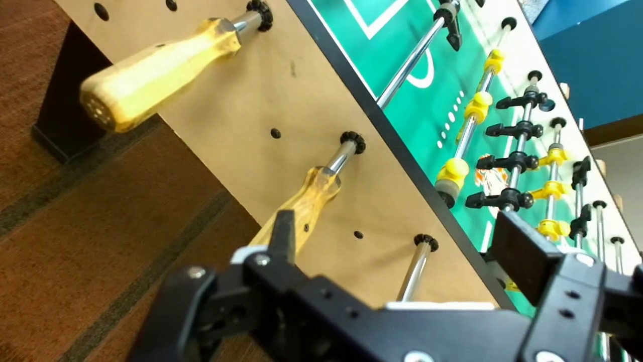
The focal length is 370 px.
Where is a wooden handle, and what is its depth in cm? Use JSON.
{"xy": [128, 89], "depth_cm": 22.1}
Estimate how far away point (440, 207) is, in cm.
41.0
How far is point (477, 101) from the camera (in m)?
0.62
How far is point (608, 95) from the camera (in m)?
2.06
